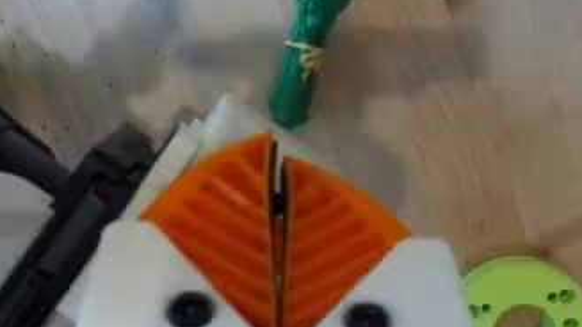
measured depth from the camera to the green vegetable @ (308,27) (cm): 37
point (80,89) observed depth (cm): 39
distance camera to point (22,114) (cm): 39
